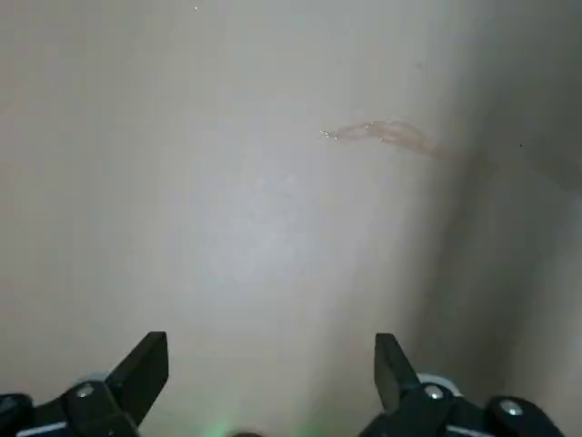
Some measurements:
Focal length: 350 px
1. What distance is point (151, 287) from the camera at? [centimetres]
67.4 centimeters.
2. Which one's further back, point (243, 237) or point (96, 421)?
Point (243, 237).
3. Find the depth of point (392, 189). [centimetres]
56.4 centimeters.
4. Length of the straight line joining point (392, 189) and point (151, 287)? [centimetres]
47.7 centimeters.
5. i need the depth for point (504, 373)
[centimetres]
59.2 centimeters.
6. How far is point (539, 162) from where the picture was taken? [centimetres]
52.1 centimeters.
7. How far is point (366, 65) from me, looking through this camera? [centimetres]
53.4 centimeters.
